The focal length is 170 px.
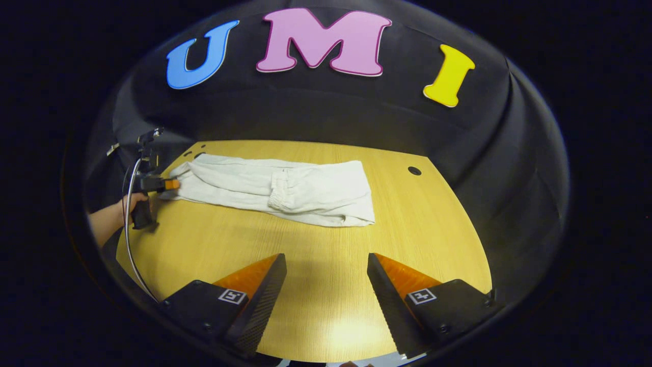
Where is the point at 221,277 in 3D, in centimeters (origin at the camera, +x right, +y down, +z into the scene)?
(-21.6, 20.9, 23.3)

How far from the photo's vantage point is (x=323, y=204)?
0.38 meters

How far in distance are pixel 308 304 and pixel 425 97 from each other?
730 mm

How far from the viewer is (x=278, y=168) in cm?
48.7

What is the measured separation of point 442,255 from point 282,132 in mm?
698

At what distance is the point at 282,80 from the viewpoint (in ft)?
1.27

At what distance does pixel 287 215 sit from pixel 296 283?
0.596ft

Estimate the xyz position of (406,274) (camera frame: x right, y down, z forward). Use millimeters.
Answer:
(60, 74, 96)

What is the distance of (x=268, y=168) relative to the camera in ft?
1.61

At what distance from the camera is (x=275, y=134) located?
0.59 metres

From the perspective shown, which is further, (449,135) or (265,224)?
(449,135)

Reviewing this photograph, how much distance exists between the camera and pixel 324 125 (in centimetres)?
55.2

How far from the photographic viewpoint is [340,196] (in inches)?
15.92

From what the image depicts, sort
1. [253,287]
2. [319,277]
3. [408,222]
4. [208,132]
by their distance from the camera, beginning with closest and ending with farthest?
1. [253,287]
2. [319,277]
3. [408,222]
4. [208,132]

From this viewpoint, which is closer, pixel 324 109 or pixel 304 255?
pixel 304 255

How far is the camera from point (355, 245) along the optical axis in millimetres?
334

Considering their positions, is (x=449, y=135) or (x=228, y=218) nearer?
(x=228, y=218)

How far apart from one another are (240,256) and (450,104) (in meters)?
0.84

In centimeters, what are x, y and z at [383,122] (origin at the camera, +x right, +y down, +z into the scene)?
(20.7, -27.1, 52.6)

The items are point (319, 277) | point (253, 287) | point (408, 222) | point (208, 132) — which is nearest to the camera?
point (253, 287)

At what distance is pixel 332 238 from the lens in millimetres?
345

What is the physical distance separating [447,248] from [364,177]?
34.2 cm

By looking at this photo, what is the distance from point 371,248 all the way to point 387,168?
1.162 feet
